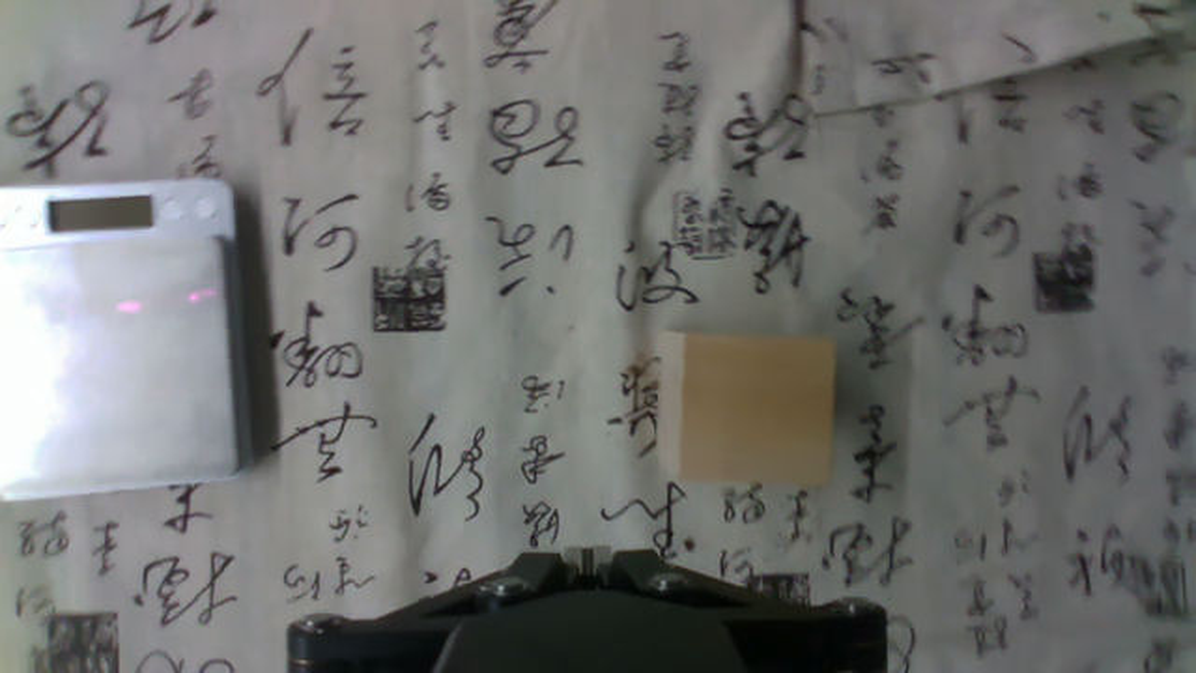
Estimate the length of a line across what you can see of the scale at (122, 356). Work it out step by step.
Physical size: about 12.5 cm
Opposite edges: (112, 184), (126, 489)
Size in pixels = sqrt((126 - 112)^2 + (489 - 184)^2) = 305 px
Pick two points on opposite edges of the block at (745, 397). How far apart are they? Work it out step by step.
Physical size: about 5.6 cm
Opposite edges: (742, 481), (748, 337)
Size in pixels = sqrt((748 - 742)^2 + (481 - 337)^2) = 144 px
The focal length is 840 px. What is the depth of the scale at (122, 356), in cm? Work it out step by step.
Distance from the camera = focal length * physical size / size in pixels = 840 * 12.5 / 305 = 34.4 cm
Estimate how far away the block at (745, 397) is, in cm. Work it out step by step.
Distance from the camera = focal length * physical size / size in pixels = 840 * 5.6 / 144 = 32.7 cm
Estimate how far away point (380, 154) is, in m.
0.366
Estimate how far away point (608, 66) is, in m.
0.373
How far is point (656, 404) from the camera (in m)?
0.380
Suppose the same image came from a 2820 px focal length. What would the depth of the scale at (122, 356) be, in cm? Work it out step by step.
Distance from the camera = focal length * physical size / size in pixels = 2820 * 12.5 / 305 = 115.6 cm
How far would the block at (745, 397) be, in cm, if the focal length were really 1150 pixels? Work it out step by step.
Distance from the camera = focal length * physical size / size in pixels = 1150 * 5.6 / 144 = 44.7 cm
